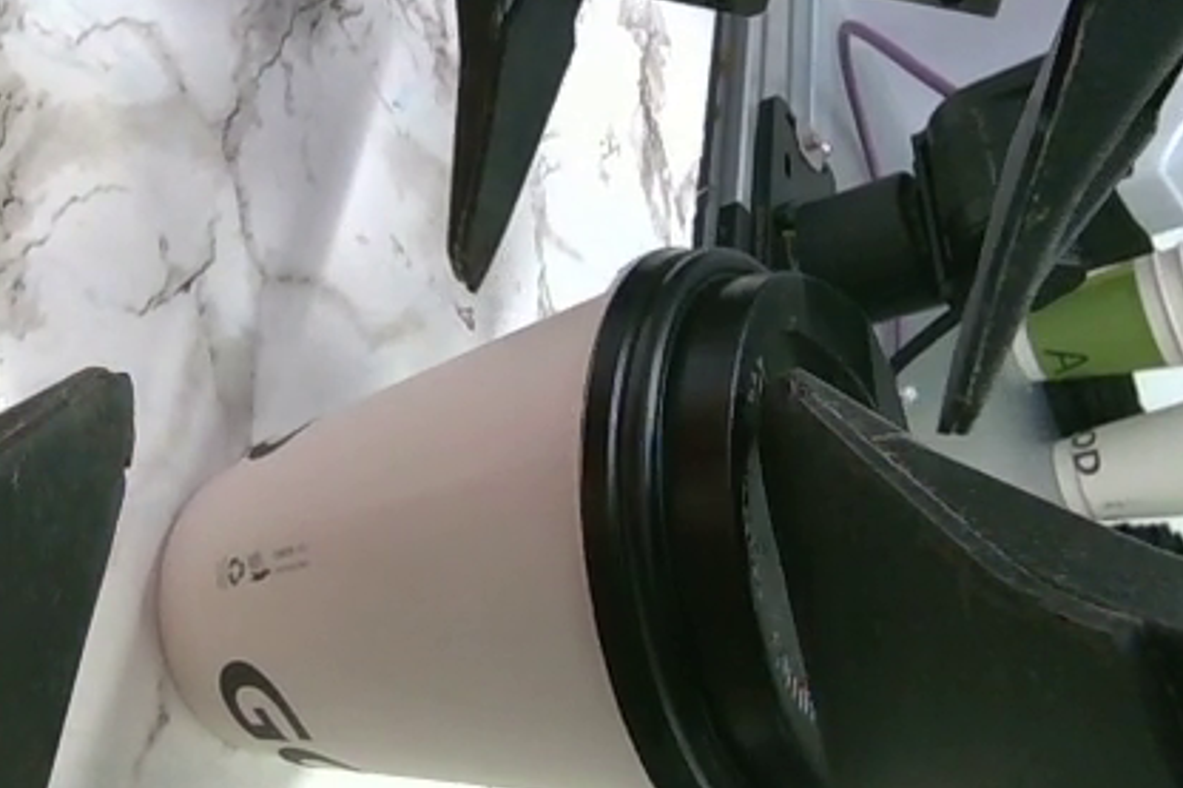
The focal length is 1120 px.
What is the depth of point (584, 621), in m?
0.14
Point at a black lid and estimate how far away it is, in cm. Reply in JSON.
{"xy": [686, 573], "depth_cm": 13.8}
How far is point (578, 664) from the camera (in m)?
0.14
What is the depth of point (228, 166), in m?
0.26
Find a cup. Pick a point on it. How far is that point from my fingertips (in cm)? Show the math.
Where the fingertips would meet: pixel (440, 402), depth ≈ 14.9 cm
Cup: pixel (501, 576), depth ≈ 15.2 cm
Forward = object depth − fingertip depth = 15.2 − 14.9 = 0.3 cm
Right of the fingertips ≈ 0.8 cm
Down from the fingertips ≈ 2.4 cm
Total distance = √(forward² + right² + down²) = √(0.3² + 0.8² + 2.4²) = 2.5 cm
